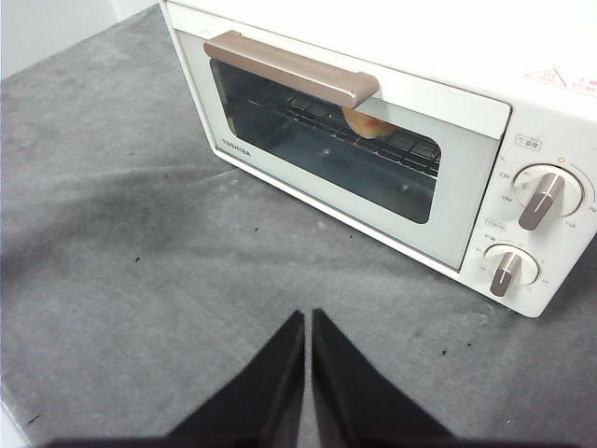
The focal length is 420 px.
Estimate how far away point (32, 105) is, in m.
0.627
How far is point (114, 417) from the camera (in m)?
0.329
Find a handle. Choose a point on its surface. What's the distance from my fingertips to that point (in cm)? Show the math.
Where the fingertips would meet: pixel (309, 323), depth ≈ 12.3 cm
Handle: pixel (342, 88), depth ≈ 25.4 cm
Ahead = object depth - fingertip depth = 25.4 - 12.3 = 13.1 cm
Right of the fingertips ≈ 2.1 cm
Down from the fingertips ≈ -11.1 cm
Straight-line distance = √(ahead² + right² + down²) = √(13.1² + 2.1² + (-11.1)²) = 17.3 cm
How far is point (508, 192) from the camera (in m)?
0.250
